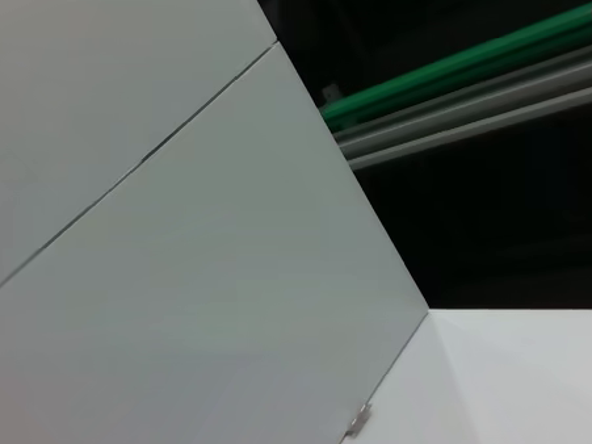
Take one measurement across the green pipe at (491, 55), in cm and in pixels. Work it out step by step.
Actual size: about 9.1 cm
Opposite edges: (487, 42), (498, 73)
Size in pixels = sqrt((498 - 487)^2 + (73 - 42)^2) = 33 px
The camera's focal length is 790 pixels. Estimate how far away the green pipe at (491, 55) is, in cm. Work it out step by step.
Distance = focal length * actual size / size in pixels = 790 * 9.1 / 33 = 217.8 cm
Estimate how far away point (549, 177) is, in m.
2.56
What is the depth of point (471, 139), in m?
2.33
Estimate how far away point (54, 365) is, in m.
0.68
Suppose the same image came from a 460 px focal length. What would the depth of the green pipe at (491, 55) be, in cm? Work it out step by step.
Distance = focal length * actual size / size in pixels = 460 * 9.1 / 33 = 126.8 cm
